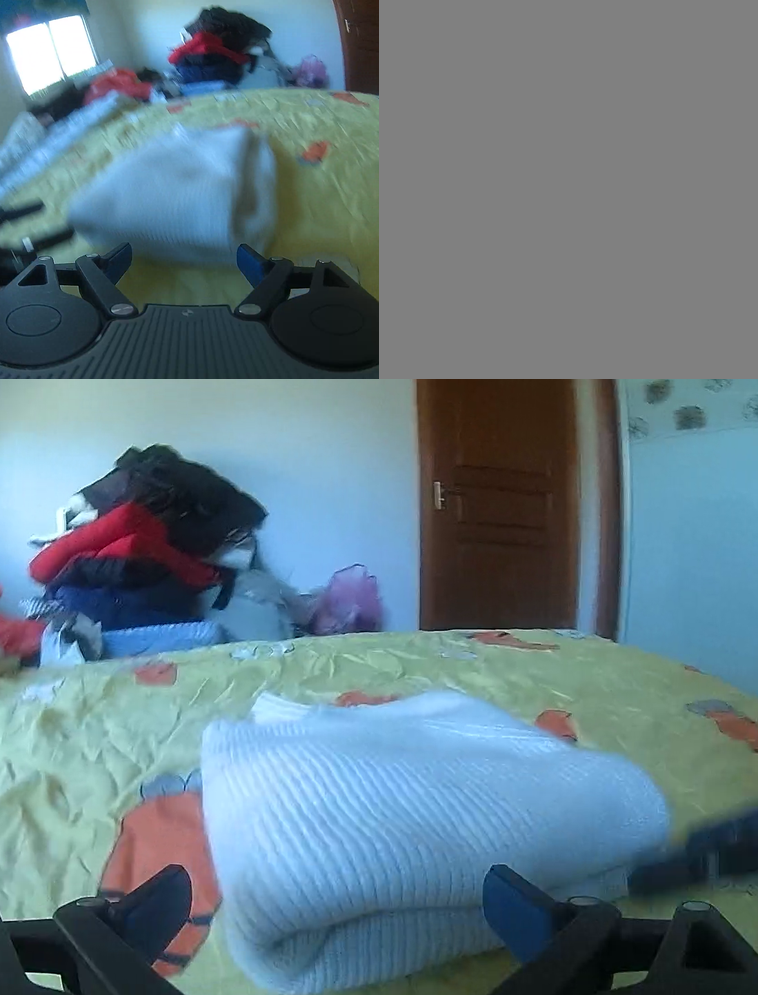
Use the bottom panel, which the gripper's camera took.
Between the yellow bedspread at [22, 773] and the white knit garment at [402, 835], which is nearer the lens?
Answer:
white knit garment
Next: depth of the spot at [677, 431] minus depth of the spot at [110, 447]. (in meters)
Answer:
-0.98
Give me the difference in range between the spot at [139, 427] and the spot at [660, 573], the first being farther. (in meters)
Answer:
0.78
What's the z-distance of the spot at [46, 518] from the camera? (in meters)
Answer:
2.10
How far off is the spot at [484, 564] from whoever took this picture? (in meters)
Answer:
2.59
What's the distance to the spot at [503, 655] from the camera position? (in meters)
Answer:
0.74
